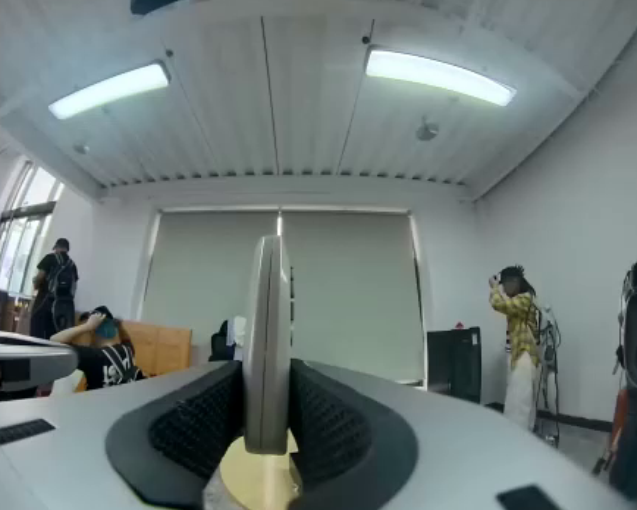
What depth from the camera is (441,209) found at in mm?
3239

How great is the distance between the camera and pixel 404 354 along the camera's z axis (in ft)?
9.066

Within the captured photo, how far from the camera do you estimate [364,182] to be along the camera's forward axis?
3.169 metres

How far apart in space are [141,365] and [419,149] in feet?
14.245

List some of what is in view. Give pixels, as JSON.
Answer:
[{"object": "slim pale-grey plastic remote control", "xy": [264, 328]}]

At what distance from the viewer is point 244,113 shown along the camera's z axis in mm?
1976

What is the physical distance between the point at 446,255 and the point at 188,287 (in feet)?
11.822

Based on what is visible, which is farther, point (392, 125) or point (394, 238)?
point (394, 238)

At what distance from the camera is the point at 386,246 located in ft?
10.393

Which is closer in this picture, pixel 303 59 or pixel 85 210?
pixel 303 59

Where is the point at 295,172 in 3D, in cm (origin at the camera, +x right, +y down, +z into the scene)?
(-29.1, -116.1, 301.5)

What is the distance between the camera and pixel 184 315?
2.546m

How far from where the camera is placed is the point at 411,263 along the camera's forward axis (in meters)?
3.125

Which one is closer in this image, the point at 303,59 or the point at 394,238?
the point at 303,59

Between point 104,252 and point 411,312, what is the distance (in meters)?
4.647

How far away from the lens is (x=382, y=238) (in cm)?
319.9

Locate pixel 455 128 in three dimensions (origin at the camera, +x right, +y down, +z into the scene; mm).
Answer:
(1646, -1410, 2277)

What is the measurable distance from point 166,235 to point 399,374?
382.7cm
